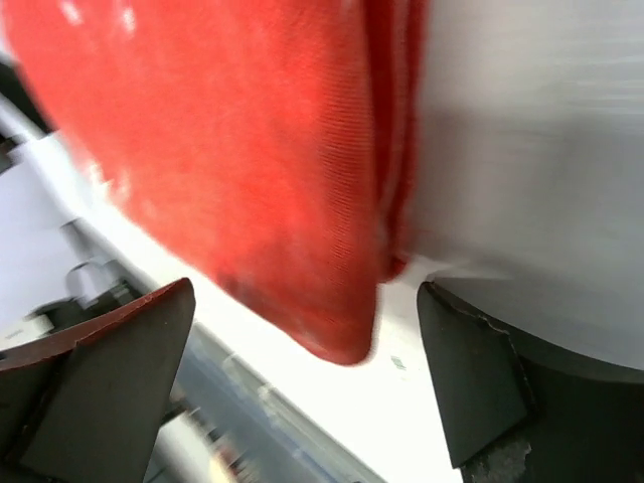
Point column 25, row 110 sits 33.7 cm from the camera.
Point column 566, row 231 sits 9.9 cm from the camera.
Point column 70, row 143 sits 26.4 cm from the camera.
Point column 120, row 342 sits 9.6 cm from the camera.
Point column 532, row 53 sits 8.4 cm from the camera.
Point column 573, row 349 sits 11.6 cm from the camera.
